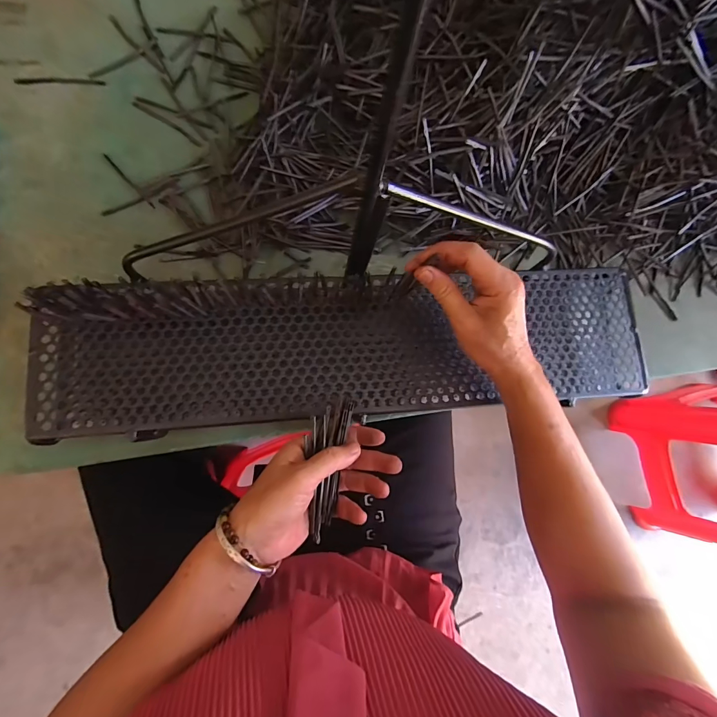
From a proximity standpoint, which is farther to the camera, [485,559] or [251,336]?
[485,559]

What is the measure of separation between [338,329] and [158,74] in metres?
0.418

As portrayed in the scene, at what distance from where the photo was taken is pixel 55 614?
3.008ft

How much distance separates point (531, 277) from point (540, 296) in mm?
23

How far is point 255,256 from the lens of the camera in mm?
437

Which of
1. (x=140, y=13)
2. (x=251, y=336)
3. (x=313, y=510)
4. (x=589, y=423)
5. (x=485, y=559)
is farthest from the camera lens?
(x=589, y=423)

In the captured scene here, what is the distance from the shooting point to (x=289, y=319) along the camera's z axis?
35.9 cm

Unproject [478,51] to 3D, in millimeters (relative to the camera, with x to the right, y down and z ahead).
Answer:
(141, -359, 425)

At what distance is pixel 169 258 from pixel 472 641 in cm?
123.3

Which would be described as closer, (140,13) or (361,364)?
(361,364)

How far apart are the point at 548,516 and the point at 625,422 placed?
41.00 inches

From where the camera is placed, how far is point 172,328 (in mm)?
348

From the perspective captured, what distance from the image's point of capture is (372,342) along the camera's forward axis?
36.2cm

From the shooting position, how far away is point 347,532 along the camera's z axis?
1.486 ft

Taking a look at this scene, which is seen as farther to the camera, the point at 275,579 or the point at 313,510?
the point at 275,579

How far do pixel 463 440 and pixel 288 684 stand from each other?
90.1cm

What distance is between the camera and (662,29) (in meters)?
0.397

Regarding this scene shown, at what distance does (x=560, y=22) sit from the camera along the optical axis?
400mm

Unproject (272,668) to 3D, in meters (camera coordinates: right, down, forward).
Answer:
(-0.056, 0.200, 0.235)

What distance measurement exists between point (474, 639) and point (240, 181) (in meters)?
1.269

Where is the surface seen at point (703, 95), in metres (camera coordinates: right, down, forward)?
(0.421, -0.320, 0.443)

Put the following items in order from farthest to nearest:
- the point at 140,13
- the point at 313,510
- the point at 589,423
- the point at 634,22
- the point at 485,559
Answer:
1. the point at 589,423
2. the point at 485,559
3. the point at 140,13
4. the point at 634,22
5. the point at 313,510

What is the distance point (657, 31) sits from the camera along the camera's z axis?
1.270ft
